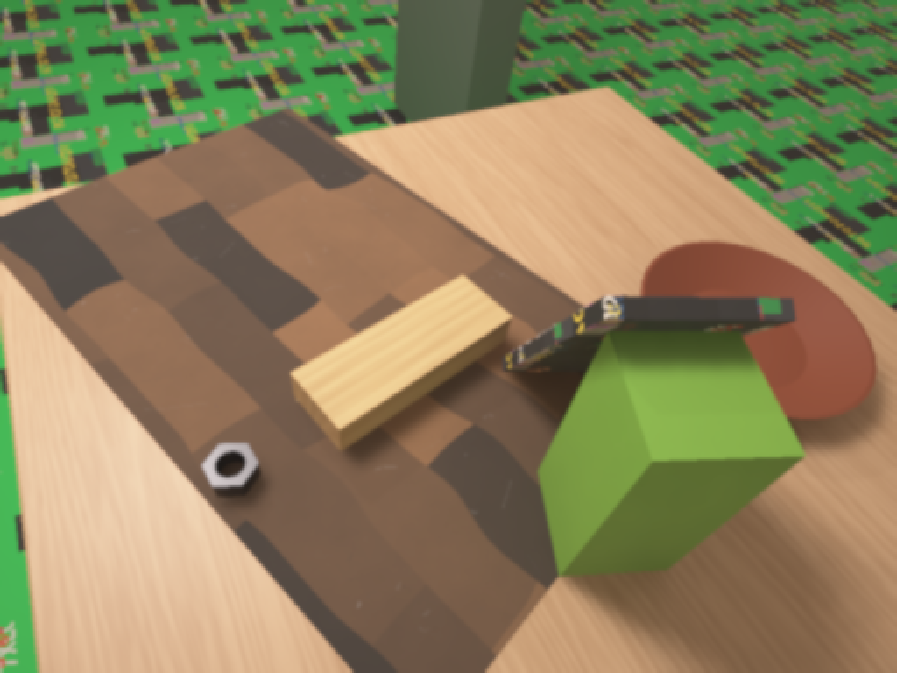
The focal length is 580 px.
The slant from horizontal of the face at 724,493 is 90 deg.
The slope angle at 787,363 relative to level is 0 deg.
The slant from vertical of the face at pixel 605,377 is 0 deg.
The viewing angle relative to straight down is 40 deg.
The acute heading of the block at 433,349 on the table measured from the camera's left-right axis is 42 deg.
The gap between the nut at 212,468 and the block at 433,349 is 42 mm.
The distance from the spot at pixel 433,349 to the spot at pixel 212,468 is 146 mm.
